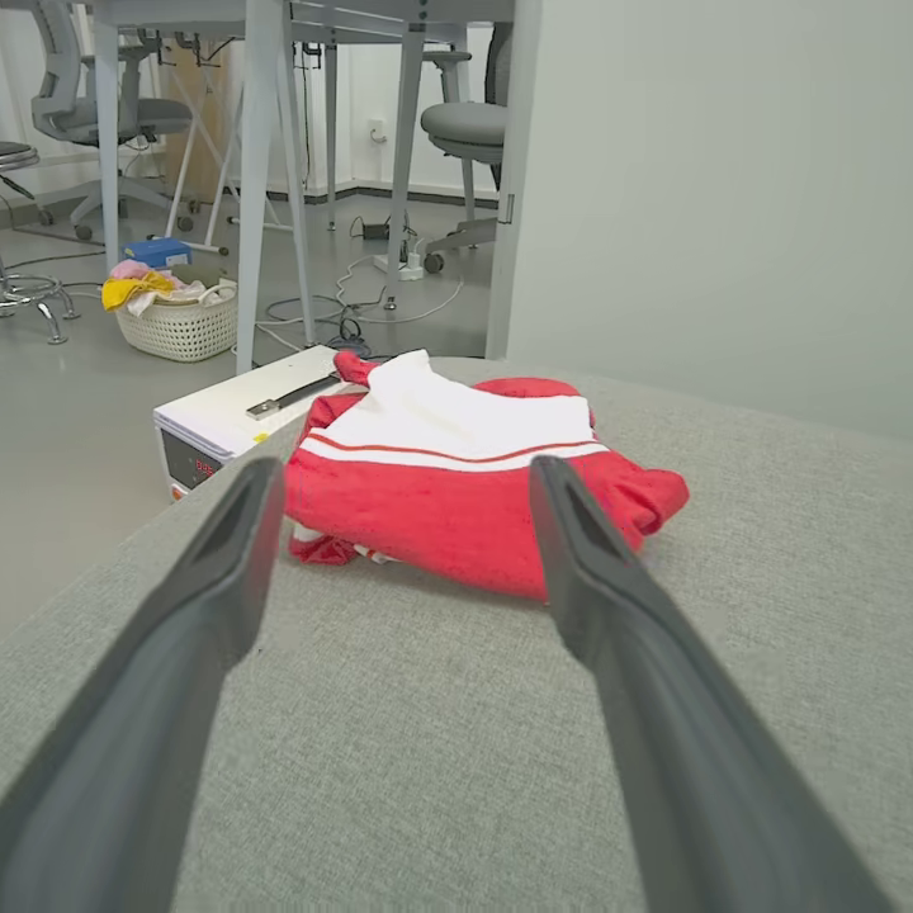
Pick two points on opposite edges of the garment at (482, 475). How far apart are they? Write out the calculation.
Physical size ~ 19.0 cm
Opposite edges: (297, 446), (680, 507)
Apparent size = sqrt((680 - 297)**2 + (507 - 446)**2) = 388 px
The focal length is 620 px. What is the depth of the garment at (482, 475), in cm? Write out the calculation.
Distance = focal length * physical size / apparent size = 620 * 19.0 / 388 = 30.4 cm
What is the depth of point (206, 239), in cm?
225.2
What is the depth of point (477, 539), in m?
0.28
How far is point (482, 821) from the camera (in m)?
0.21
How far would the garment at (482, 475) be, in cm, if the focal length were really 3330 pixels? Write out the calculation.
Distance = focal length * physical size / apparent size = 3330 * 19.0 / 388 = 163.1 cm
